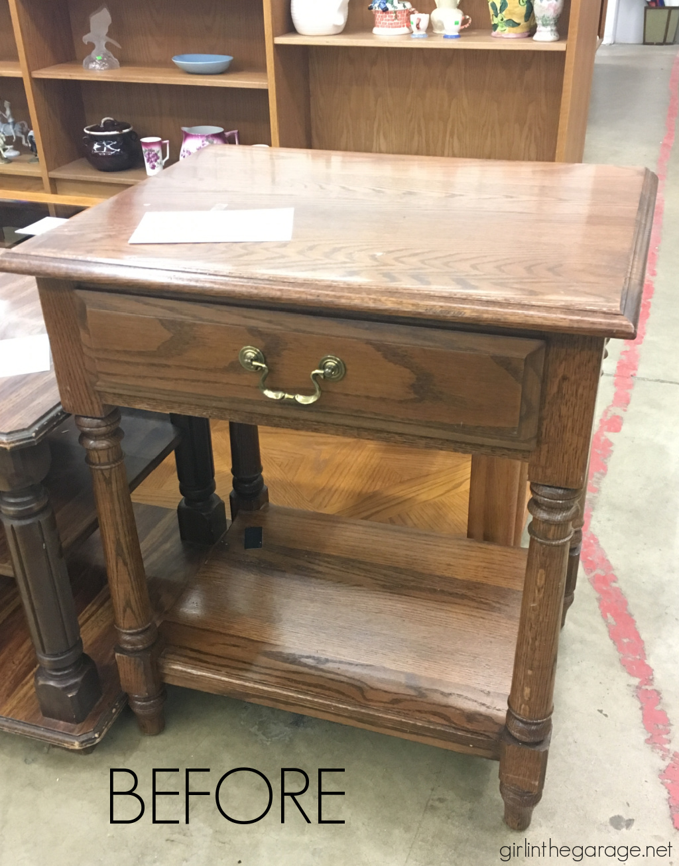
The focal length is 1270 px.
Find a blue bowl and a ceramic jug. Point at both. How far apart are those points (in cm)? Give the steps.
Blue bowl: at (203, 63), depth ≈ 284.3 cm
Ceramic jug: at (204, 138), depth ≈ 289.5 cm
Difference across the image ≈ 15.6 cm
Depth difference = 289.5 - 284.3 = 5.2 cm
Straight-line distance = √(difference across the image² + depth difference²) = √(15.6² + 5.2²) = 16.4 cm
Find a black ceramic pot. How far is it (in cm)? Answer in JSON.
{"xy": [112, 146], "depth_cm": 303.5}
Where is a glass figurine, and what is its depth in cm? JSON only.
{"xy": [99, 42], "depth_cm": 300.8}
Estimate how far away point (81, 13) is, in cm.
305.6
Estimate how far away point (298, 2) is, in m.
2.651
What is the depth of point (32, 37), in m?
2.963
